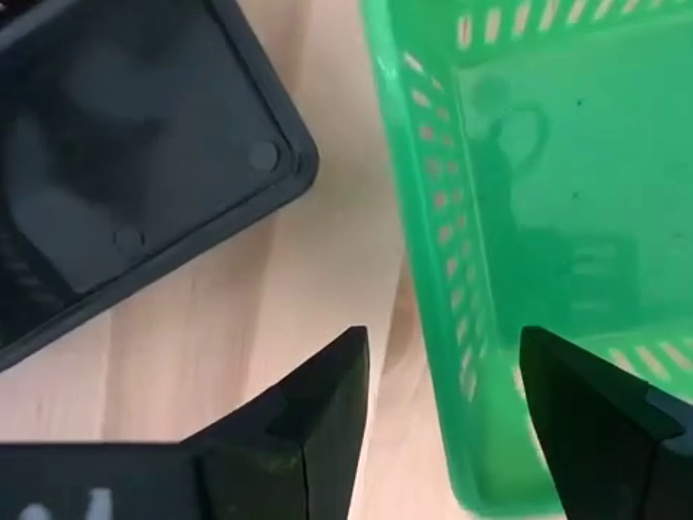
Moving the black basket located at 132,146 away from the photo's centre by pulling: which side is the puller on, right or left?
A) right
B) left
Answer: B) left
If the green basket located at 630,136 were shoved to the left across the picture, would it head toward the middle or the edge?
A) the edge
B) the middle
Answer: B) the middle
